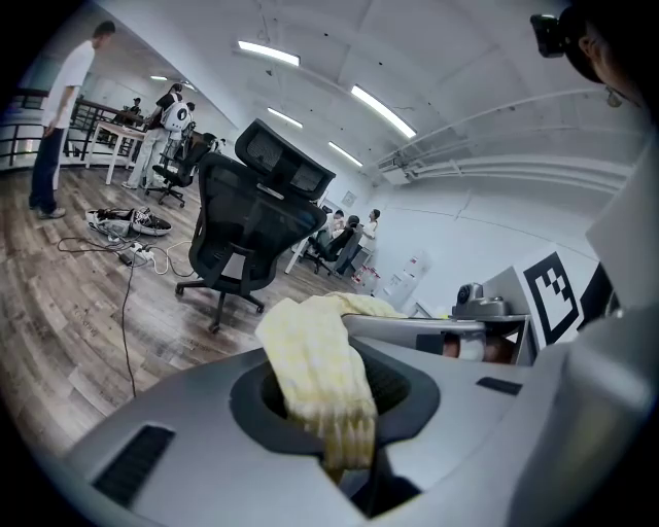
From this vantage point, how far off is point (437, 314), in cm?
Around 119.1 centimetres.

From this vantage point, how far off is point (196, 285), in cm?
Around 84.0 centimetres.

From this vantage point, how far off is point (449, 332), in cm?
Around 7.3 centimetres.

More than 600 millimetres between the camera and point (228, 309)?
Yes.

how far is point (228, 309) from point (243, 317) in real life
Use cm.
Around 12.7 centimetres.

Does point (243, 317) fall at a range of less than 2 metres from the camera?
Yes.

